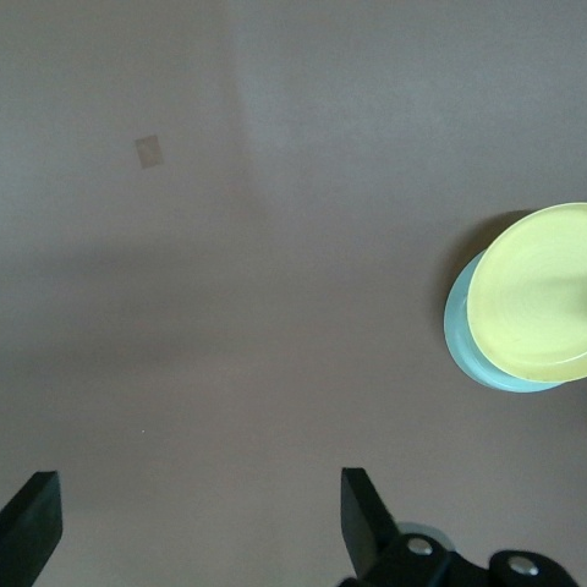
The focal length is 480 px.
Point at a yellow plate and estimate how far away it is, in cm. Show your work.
Position in the image: (544, 286)
Opposite edges: (543, 209), (543, 380)
Apparent size = 380 − 209 = 171 px
Physical size ≈ 18.5 cm
Depth = focal length × physical size ÷ apparent size = 480 × 18.5 ÷ 171 = 51.9 cm
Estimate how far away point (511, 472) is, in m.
0.564
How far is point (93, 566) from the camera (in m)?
0.616
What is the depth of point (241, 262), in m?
0.511
